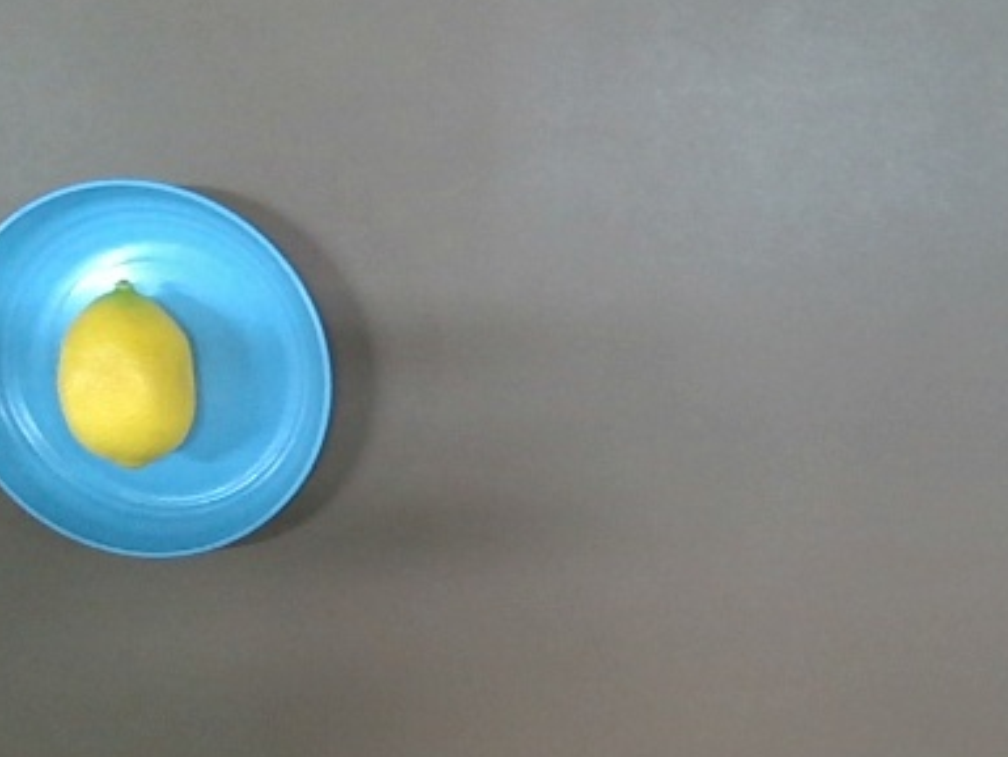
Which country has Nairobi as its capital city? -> Nairobi is the capital city of Kenya.
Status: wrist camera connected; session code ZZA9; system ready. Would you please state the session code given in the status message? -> The session code is ZZA9.
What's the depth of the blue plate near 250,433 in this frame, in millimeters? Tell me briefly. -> About 546 mm.
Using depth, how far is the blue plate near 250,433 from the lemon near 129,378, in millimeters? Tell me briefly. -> roughly 74 mm
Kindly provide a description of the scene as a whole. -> A blue plate holding a single yellow lemon rests on a plain grey surface. The plate is at the left side of the picture and is partly out of view. The remainder of the surface is empty.
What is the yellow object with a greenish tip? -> The yellow object with a greenish tip is a lemon.
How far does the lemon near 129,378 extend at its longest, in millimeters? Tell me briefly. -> That's around 92 mm.
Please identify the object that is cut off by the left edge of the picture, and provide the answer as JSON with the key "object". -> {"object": "plate"}
